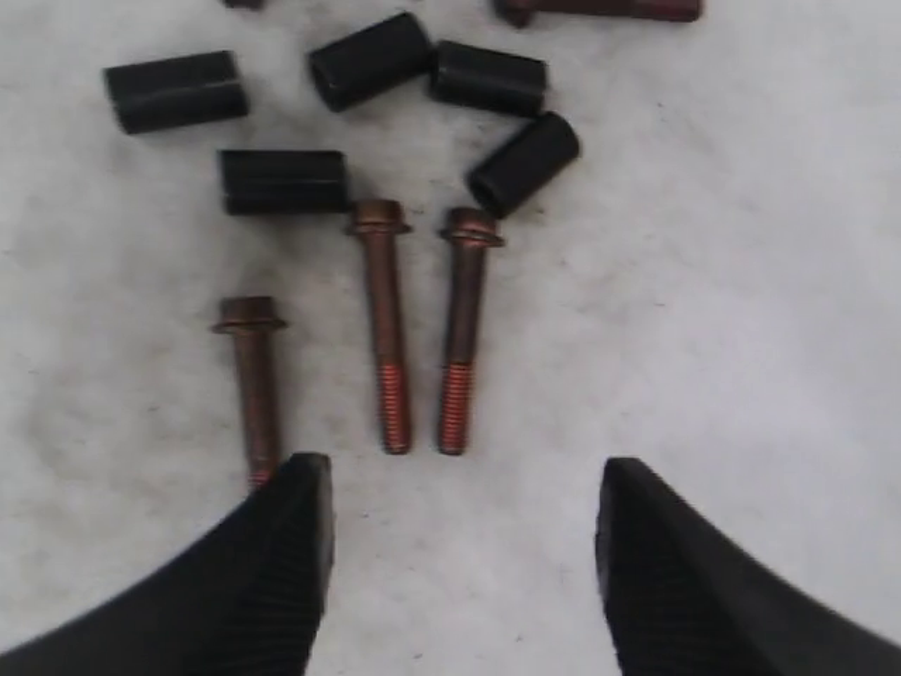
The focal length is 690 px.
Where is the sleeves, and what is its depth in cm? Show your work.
Location: (283, 182)
Opposite edges: (221, 182), (347, 182)
Size in the image = 347 - 221 = 126 px
Real size ≈ 3.3 cm
Depth = focal length × real size / size in the image = 690 × 3.3 / 126 = 18.1 cm
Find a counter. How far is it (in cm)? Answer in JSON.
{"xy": [732, 354], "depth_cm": 24.1}
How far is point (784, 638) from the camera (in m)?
0.067
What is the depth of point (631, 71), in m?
0.237
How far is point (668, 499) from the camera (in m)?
0.098
